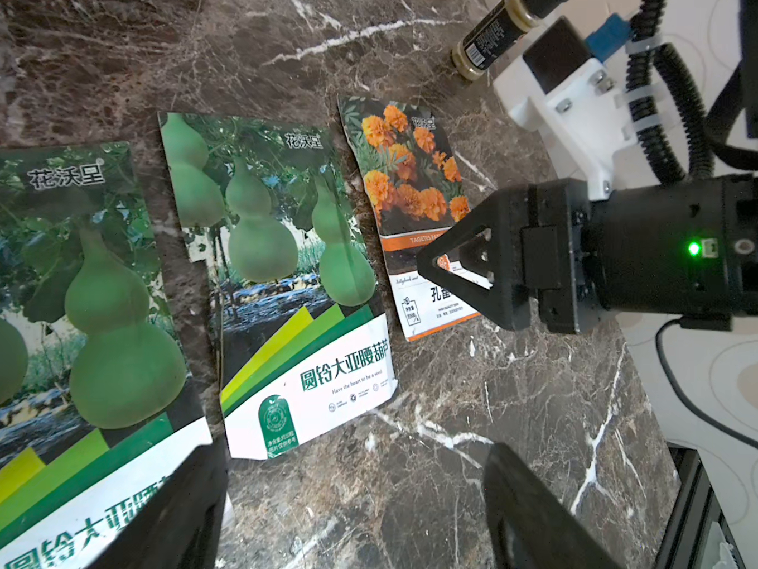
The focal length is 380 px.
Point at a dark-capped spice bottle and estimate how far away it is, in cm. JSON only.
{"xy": [509, 18], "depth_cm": 33.3}
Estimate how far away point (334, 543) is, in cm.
19.6
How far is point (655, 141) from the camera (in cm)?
17.8
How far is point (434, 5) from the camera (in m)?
0.40
